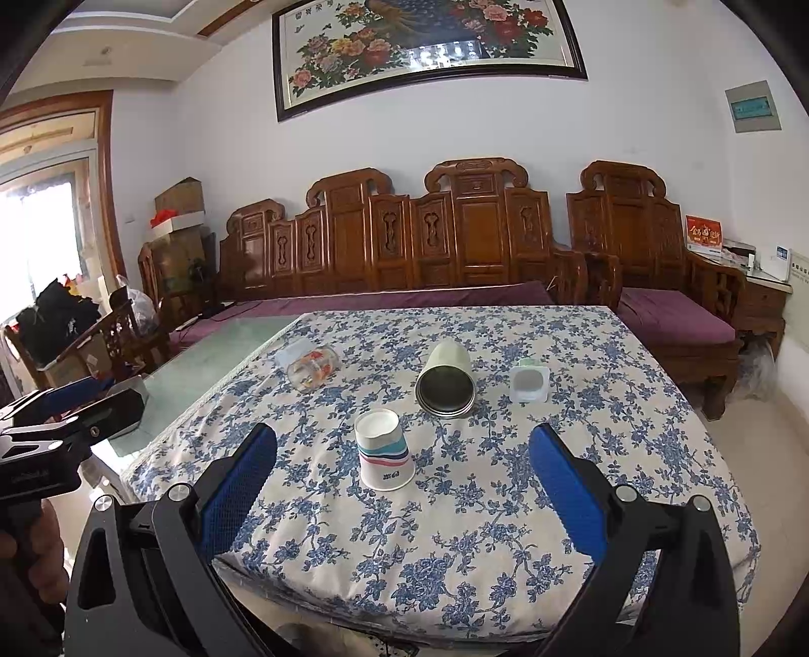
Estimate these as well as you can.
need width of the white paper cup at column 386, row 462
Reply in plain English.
0.056 metres, roughly.
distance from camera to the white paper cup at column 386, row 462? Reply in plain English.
The white paper cup at column 386, row 462 sits about 0.342 metres away.
